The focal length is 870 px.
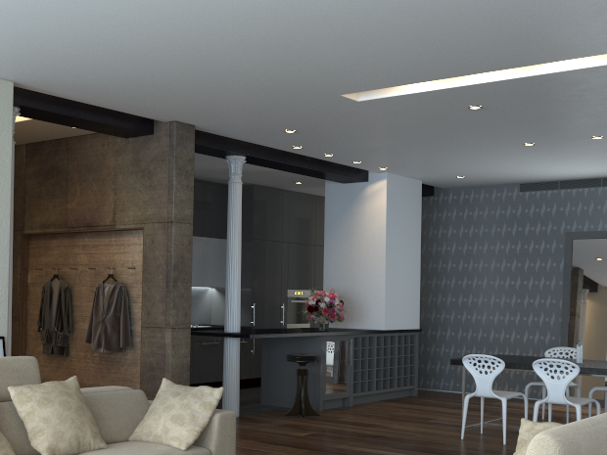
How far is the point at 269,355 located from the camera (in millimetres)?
10633

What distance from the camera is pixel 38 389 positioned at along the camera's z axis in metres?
5.01

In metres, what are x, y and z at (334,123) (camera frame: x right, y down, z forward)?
(0.29, -0.98, 8.34)

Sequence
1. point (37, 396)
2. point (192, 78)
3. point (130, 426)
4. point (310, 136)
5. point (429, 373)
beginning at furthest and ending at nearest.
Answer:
point (429, 373) → point (310, 136) → point (192, 78) → point (130, 426) → point (37, 396)

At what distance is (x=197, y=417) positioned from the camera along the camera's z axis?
539cm

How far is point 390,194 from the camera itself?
11.5 metres

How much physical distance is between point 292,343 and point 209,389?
16.2ft

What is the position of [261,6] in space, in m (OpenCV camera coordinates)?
(-0.24, -1.26, 5.06)

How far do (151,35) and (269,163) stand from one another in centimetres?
461

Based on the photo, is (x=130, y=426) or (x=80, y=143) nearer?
(x=130, y=426)

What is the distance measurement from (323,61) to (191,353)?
20.7 feet

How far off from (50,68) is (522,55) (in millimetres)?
3399

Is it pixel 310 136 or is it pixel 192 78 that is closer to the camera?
pixel 192 78

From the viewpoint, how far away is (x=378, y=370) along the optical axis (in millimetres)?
11311

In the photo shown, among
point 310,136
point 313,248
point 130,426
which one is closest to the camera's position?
point 130,426

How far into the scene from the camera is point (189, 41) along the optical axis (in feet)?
18.9

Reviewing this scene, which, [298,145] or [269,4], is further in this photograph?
[298,145]

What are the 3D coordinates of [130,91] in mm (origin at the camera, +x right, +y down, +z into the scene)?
(-1416, -1110, 7176)

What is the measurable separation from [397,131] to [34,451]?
503cm

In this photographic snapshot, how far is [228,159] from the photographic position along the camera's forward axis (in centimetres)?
969

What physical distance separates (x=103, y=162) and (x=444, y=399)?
5646 millimetres

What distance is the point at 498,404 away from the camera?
1118 cm

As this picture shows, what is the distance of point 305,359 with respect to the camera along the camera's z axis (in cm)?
959
